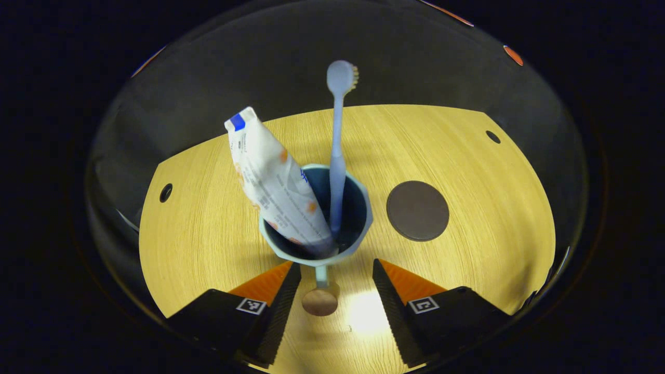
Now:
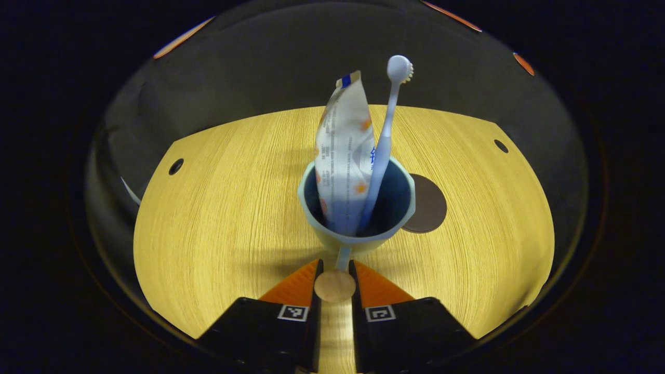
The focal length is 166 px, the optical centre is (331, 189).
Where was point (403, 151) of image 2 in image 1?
[400, 156]
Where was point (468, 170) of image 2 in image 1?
[466, 167]
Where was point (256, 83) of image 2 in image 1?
[235, 95]
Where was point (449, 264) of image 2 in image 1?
[456, 266]
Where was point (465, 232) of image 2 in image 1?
[470, 233]
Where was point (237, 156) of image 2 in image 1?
[225, 174]
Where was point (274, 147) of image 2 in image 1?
hidden
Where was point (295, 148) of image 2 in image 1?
hidden
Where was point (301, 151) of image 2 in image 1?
hidden
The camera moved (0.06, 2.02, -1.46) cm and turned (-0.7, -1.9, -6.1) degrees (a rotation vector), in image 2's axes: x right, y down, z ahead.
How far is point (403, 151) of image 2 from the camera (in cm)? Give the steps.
Same point in image 1: (400, 156)
Lens distortion: too large to triangulate
Depth: about 28.7 cm
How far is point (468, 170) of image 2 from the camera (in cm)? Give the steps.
Same point in image 1: (466, 167)
Lens distortion: too large to triangulate
Depth: about 25.6 cm
